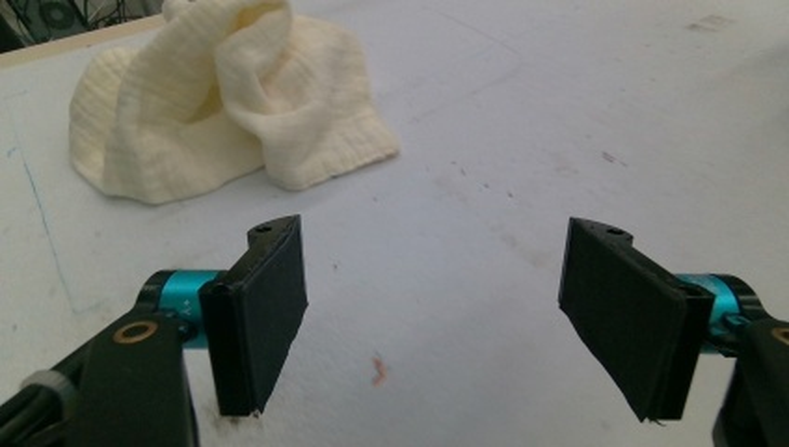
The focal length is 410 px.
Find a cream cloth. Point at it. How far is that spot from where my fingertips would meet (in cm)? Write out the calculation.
Where the fingertips would meet: pixel (429, 250), depth ≈ 11.4 cm
Cream cloth: pixel (239, 97), depth ≈ 21.1 cm
Forward = object depth - fingertip depth = 21.1 - 11.4 = 9.7 cm
Right of the fingertips ≈ -9.1 cm
Down from the fingertips ≈ -7.4 cm
Distance = sqrt(forward^2 + right^2 + down^2) = sqrt(9.7^2 + (-9.1)^2 + (-7.4)^2) = 15.2 cm
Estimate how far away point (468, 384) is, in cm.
16.0
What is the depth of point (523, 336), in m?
0.17
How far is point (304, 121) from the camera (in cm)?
21.9
